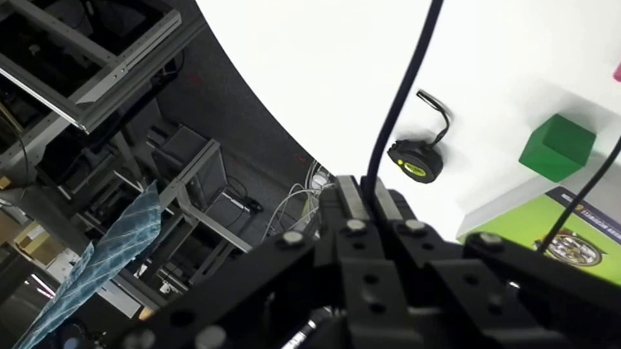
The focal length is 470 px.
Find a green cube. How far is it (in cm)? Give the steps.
Location: (560, 143)
Edge pixels: (544, 176), (572, 122)
Apparent span = √((572 - 544)² + (176 - 122)²) = 61 px
Real span ≈ 7.1 cm
Distance from the camera = focal length · real span / apparent span = 470 · 7.1 / 61 = 54.7 cm
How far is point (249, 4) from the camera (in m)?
0.784
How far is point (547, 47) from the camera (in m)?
0.507
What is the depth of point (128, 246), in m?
1.722
